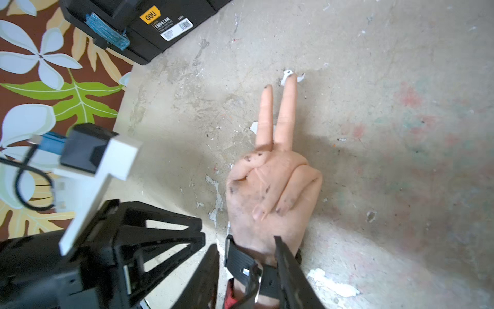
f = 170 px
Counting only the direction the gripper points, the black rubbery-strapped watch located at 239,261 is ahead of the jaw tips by 1.3 inches.
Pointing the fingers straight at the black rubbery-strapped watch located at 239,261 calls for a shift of 0.3 inches left and 2.3 inches down.
